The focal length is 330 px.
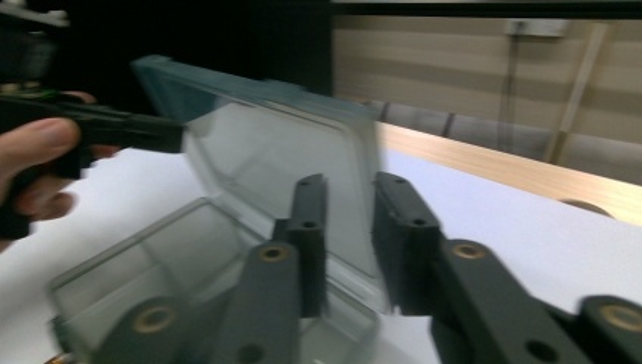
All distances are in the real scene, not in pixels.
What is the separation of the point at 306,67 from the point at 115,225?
1.059 meters

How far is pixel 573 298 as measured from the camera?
0.750 ft

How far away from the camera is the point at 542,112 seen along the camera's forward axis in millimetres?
1282

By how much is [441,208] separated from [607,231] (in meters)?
0.133

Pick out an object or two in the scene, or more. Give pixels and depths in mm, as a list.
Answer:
- box (153, 258): 250 mm

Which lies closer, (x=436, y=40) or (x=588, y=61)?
(x=588, y=61)

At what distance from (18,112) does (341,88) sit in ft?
5.593

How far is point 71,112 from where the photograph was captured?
8.70 inches

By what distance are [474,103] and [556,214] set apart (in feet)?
4.146

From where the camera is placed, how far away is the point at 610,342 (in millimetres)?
51

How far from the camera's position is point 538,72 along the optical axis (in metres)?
1.226

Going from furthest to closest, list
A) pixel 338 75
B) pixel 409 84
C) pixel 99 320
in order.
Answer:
pixel 338 75, pixel 409 84, pixel 99 320

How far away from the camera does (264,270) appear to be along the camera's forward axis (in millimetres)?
65

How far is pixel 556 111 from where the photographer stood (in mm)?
1251

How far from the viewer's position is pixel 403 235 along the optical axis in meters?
0.077

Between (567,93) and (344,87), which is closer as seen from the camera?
(567,93)

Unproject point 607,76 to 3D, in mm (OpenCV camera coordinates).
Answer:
(985, -359, 1120)

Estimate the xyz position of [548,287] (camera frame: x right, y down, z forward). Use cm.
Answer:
(16.6, 7.7, 23.7)
